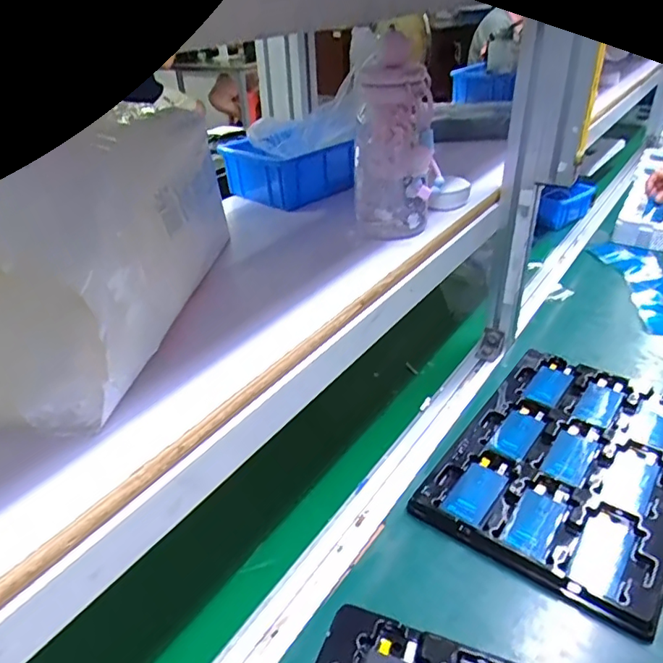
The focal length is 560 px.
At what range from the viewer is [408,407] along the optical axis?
2.327 ft

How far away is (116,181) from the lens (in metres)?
0.387

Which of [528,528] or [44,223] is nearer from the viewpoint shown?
[44,223]

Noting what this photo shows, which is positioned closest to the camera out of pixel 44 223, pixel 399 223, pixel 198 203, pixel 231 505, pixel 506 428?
pixel 44 223

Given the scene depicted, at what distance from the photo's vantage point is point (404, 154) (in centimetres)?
53.0

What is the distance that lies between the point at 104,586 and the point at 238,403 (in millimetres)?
134

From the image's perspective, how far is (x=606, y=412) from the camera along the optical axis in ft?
2.169

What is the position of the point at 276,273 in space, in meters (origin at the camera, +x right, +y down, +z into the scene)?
(-0.059, -0.062, 0.588)

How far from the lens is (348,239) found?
60.4 centimetres

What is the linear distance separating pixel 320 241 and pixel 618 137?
39.05 inches

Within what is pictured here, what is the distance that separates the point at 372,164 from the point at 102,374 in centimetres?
33.9

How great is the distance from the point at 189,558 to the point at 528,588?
1.574ft

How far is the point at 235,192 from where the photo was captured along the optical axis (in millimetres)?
720

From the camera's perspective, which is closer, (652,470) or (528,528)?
(528,528)

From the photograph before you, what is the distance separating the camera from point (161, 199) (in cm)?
42.9

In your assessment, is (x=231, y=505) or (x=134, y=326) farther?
(x=231, y=505)

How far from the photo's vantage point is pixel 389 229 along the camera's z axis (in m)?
0.578

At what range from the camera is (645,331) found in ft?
2.696

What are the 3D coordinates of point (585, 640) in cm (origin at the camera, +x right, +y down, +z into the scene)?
(21.1, 25.6, 46.2)

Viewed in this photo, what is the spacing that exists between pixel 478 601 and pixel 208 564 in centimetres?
43.8

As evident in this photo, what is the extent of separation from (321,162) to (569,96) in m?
0.278

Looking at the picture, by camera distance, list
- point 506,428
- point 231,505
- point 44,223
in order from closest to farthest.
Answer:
point 44,223, point 506,428, point 231,505

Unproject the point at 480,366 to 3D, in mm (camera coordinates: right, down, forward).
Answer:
(208, 49, 777)
